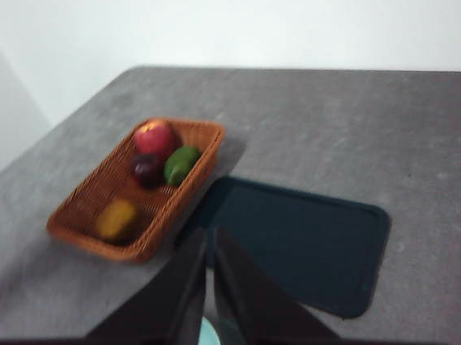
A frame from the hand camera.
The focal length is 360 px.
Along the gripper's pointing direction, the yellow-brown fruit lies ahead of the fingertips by 35.1 centimeters.
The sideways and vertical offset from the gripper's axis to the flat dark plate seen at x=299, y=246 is 11.9 centimeters to the right and 21.8 centimeters down.
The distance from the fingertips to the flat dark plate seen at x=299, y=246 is 38.9 centimeters.
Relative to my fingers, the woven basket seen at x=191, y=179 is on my left.
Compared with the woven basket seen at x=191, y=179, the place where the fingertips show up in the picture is lower.
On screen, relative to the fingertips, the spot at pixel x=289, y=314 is lower.
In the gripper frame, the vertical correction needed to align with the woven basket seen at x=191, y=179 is 16.5 centimeters down.
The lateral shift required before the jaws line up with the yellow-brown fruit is 13.1 centimeters to the left.
